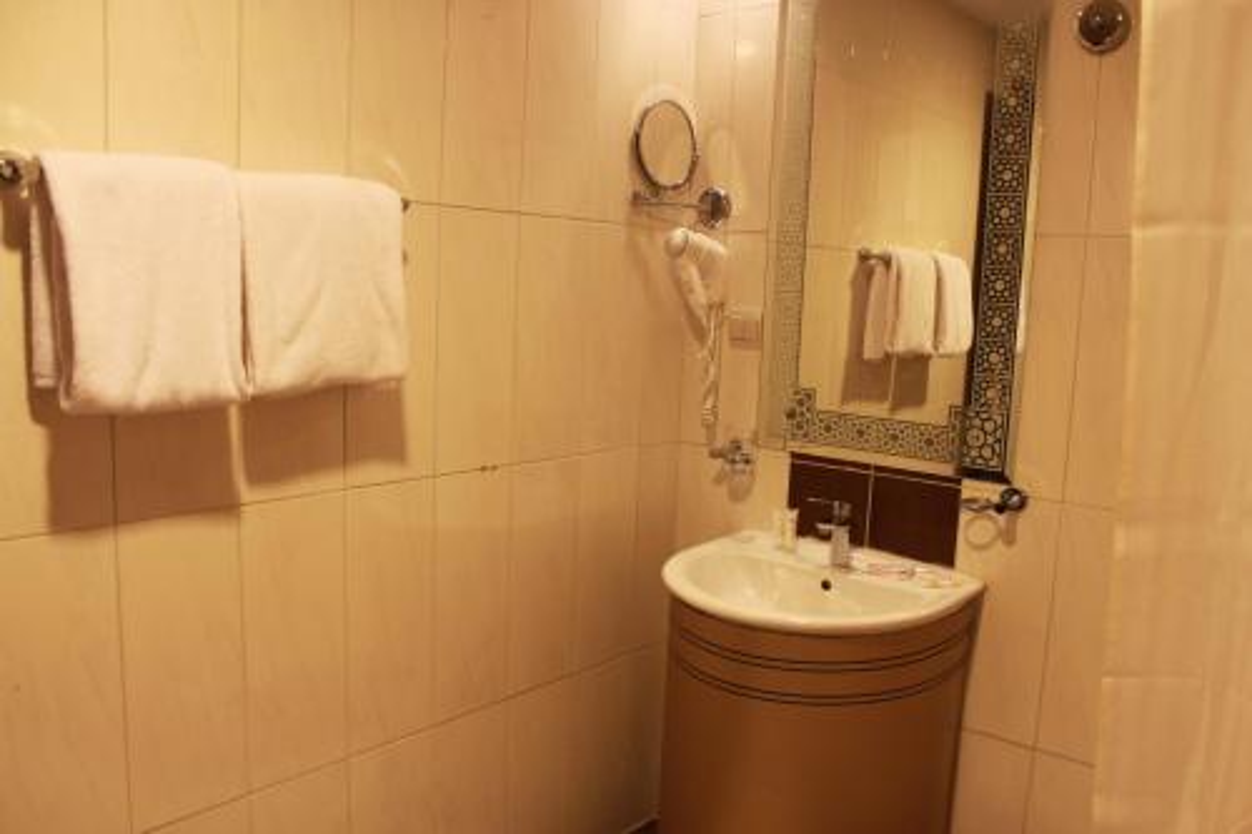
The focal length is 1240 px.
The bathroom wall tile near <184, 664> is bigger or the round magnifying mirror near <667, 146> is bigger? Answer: The bathroom wall tile is bigger in reality.
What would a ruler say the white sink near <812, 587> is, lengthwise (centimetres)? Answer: About 58 cm, I think.
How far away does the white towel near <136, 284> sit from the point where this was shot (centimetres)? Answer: 167 cm from the camera.
